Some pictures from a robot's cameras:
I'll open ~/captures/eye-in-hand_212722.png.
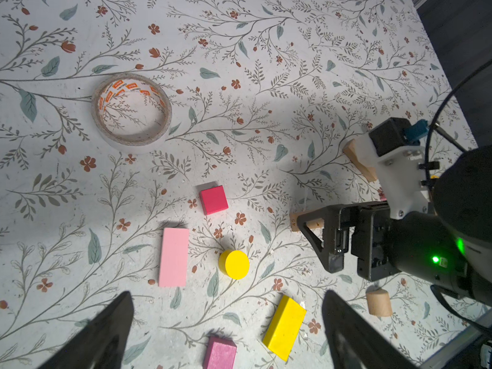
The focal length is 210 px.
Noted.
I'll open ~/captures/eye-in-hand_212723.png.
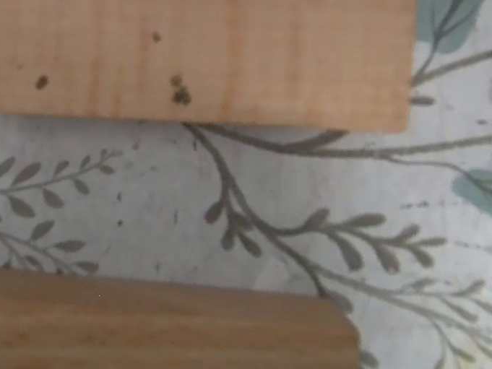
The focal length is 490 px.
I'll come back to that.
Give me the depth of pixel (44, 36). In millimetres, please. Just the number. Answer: 74
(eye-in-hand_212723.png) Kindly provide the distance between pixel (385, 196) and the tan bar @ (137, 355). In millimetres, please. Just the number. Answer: 57
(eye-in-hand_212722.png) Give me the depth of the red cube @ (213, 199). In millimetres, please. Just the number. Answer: 262
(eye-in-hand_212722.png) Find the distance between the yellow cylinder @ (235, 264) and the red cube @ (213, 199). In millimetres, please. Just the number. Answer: 78
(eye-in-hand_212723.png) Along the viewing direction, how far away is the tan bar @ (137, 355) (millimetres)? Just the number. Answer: 87
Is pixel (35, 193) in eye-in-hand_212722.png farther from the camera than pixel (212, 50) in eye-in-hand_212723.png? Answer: Yes.
